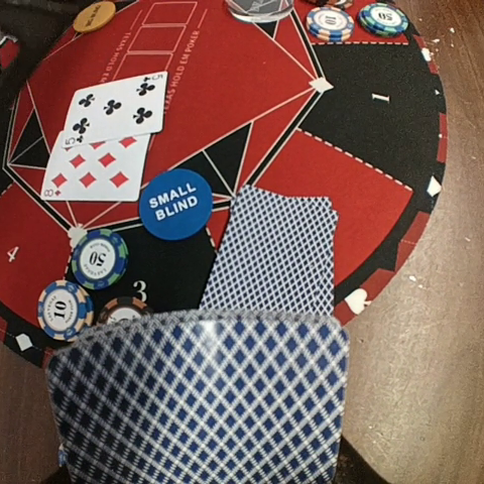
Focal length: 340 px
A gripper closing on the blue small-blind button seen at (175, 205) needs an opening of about 1.9 inches.
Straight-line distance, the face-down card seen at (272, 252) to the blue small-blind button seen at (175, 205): 2.7 inches.
